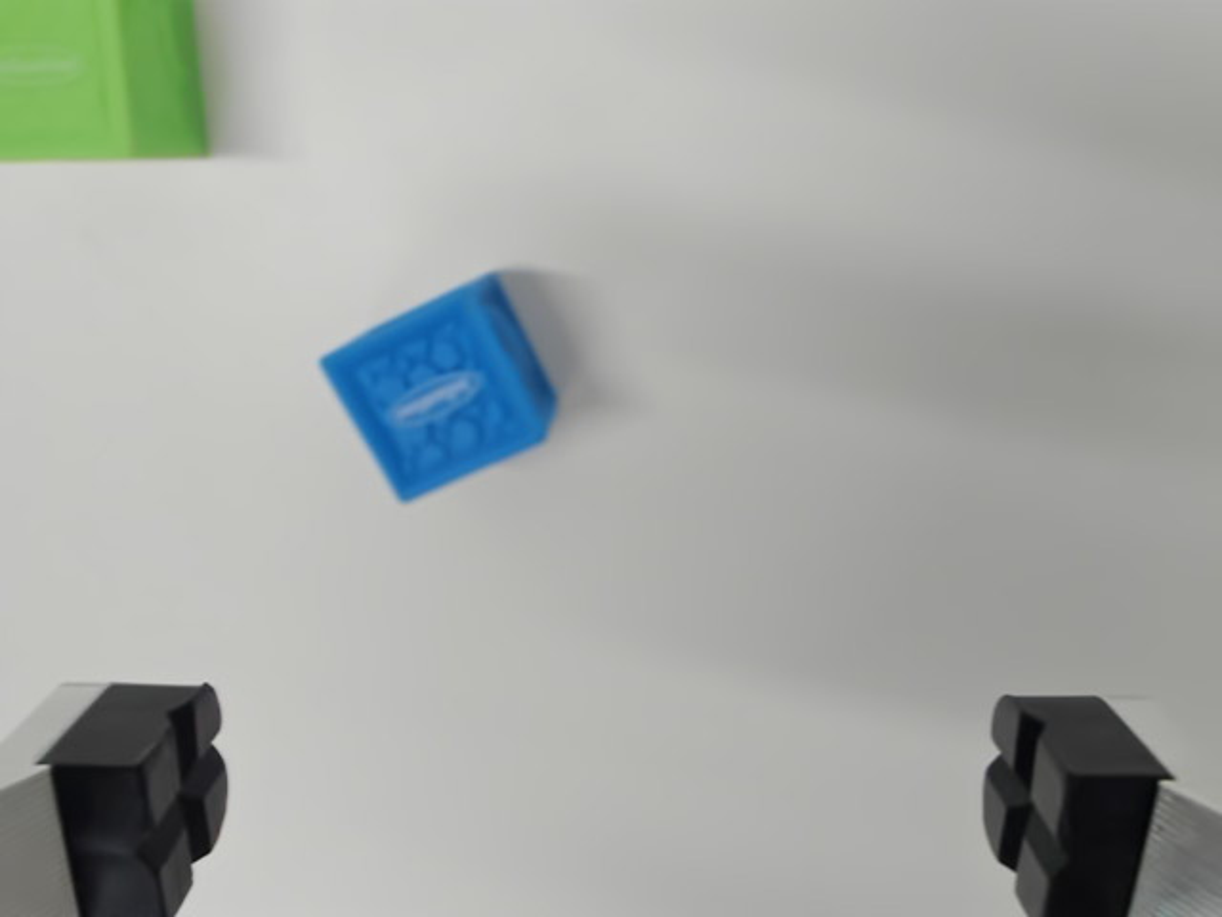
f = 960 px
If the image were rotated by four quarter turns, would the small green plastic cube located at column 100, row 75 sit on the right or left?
left
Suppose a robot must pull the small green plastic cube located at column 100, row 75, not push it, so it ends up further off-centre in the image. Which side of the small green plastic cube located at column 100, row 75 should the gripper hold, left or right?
left
